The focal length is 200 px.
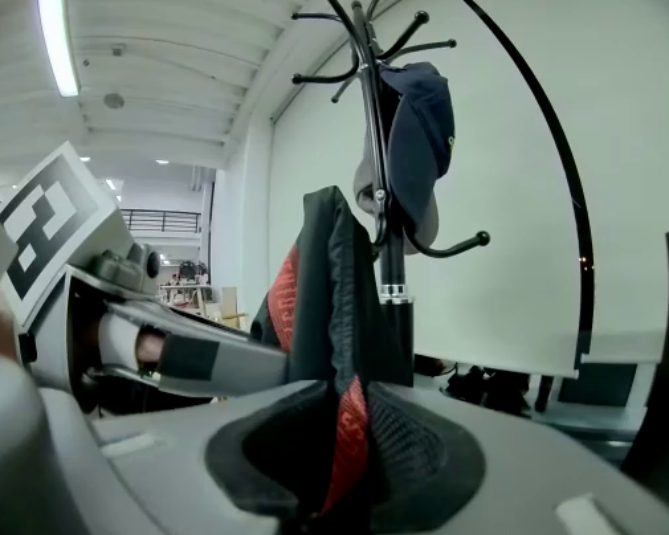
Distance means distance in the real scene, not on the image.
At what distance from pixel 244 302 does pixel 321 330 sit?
1548mm

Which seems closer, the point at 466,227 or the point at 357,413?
the point at 357,413

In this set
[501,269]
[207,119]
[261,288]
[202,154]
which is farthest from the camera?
[202,154]

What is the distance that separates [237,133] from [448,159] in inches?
101.71

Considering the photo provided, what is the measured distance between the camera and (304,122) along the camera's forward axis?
123.5cm

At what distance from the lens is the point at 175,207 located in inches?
235.46

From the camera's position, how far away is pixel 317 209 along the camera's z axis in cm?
13.3

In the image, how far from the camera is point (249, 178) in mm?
1565

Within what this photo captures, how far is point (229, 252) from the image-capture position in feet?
6.418

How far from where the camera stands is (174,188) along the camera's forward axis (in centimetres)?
587.2

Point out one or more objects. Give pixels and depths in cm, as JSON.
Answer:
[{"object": "dark blue cap", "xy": [424, 130], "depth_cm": 17.8}, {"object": "garment", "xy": [334, 291], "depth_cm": 11.7}]

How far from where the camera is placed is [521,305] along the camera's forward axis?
36.9cm

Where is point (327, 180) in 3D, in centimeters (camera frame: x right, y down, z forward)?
(-3.7, -44.8, 99.7)

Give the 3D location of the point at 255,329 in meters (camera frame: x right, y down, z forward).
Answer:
(-0.053, 0.040, 0.125)

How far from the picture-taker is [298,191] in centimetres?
123.0

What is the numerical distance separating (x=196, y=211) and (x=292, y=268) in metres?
8.210

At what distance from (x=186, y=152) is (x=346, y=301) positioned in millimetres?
3210

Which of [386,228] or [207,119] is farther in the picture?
[207,119]
